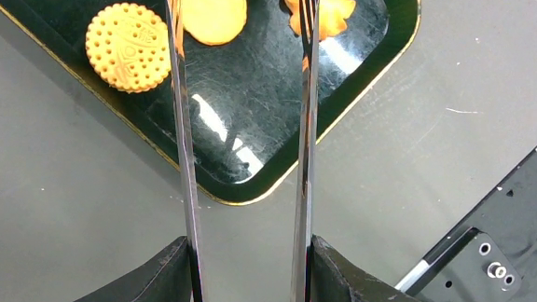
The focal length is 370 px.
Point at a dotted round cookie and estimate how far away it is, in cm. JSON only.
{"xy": [127, 35], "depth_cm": 20.2}
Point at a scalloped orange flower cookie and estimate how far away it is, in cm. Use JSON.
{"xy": [337, 7], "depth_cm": 22.4}
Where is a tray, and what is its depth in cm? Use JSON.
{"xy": [245, 86], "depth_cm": 23.2}
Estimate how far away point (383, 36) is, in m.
0.242
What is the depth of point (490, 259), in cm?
29.3
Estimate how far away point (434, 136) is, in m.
0.268
